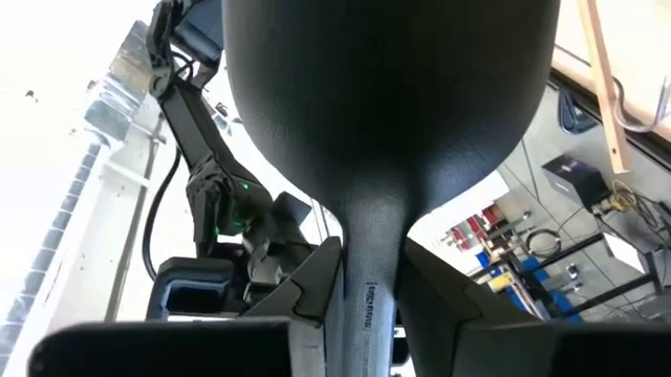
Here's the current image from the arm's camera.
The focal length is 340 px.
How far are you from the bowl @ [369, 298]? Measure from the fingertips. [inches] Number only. 1.0
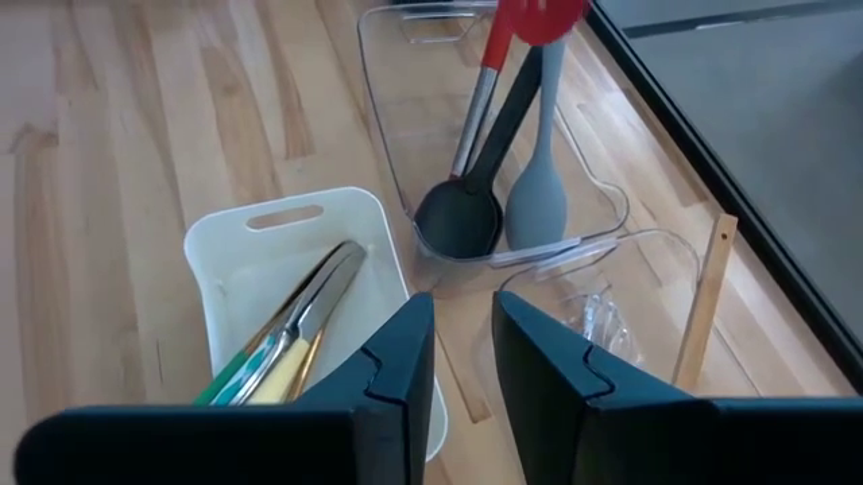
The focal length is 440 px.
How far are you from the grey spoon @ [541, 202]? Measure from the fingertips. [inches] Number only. 11.9
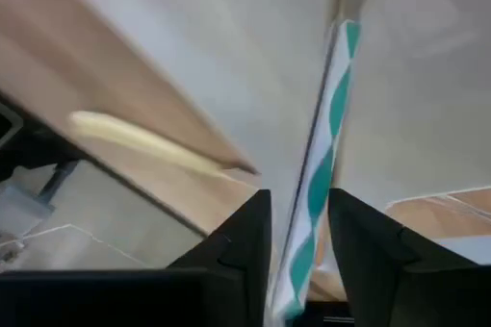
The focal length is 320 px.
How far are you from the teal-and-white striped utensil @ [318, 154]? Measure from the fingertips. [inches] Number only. 0.7
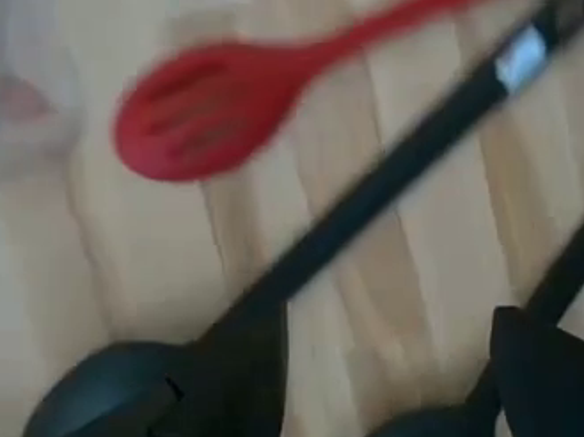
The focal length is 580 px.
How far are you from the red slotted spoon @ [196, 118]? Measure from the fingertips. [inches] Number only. 6.6
